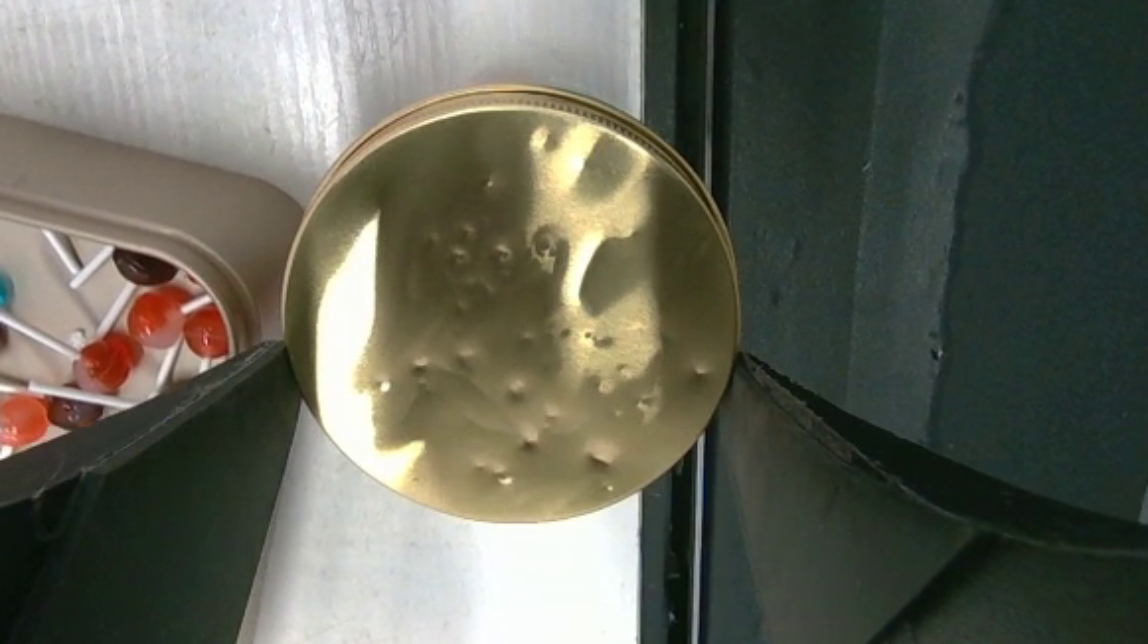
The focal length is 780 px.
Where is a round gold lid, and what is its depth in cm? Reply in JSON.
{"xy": [512, 297], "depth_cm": 13.4}
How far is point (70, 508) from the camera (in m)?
0.078
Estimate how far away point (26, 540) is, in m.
0.071
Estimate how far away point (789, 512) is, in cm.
10.9
